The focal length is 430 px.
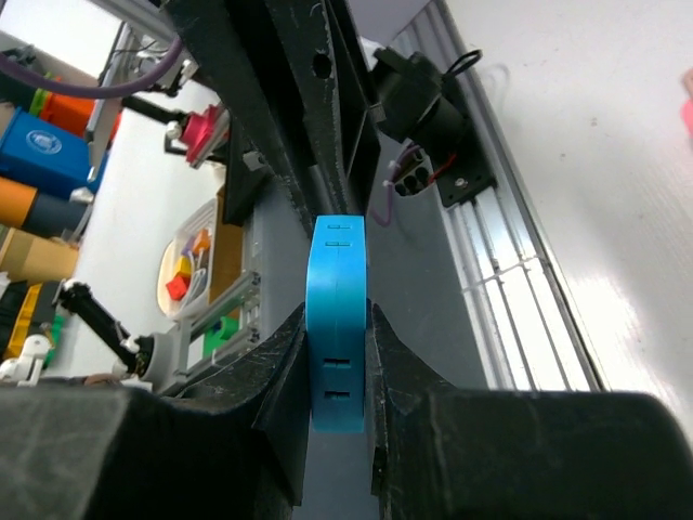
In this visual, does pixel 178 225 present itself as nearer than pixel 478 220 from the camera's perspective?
No

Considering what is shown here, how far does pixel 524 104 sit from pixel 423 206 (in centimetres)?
16.7

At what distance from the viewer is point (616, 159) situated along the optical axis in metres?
0.386

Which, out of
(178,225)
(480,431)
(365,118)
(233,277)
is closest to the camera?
(480,431)

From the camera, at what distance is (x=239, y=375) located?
0.270ft

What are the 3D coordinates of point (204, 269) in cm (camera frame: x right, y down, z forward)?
(-45.6, 3.4, 128.5)

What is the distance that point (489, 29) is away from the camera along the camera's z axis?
57.1cm

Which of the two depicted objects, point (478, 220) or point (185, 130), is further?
point (185, 130)

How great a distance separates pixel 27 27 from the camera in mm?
2482

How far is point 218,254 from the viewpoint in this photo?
1.225 metres

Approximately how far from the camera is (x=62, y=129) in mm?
2428

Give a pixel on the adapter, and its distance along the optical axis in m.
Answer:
(337, 337), 0.111 m

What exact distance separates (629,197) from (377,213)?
329 mm

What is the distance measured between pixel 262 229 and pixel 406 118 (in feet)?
1.693

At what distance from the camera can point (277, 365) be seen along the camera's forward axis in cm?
8.8

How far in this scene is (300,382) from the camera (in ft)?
0.257

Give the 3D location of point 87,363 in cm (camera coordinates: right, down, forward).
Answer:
(-108.9, 42.9, 171.4)
